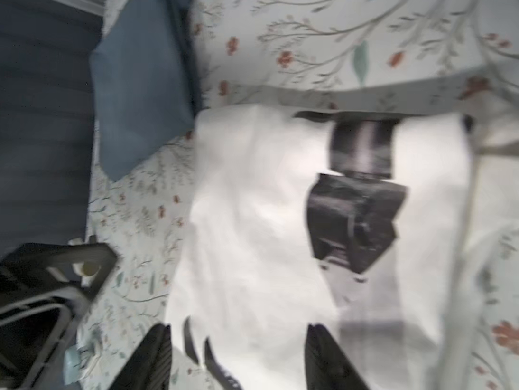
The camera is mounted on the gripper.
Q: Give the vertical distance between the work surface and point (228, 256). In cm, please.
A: 2.8
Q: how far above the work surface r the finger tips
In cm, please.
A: 13.8
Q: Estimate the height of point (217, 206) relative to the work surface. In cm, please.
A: 2.6
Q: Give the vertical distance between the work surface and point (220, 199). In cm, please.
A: 2.6
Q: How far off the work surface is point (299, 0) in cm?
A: 0.0
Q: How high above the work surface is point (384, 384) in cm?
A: 4.2
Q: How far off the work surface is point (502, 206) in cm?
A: 0.0
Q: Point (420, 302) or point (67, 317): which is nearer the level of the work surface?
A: point (420, 302)
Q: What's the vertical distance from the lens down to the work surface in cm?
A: 20.2
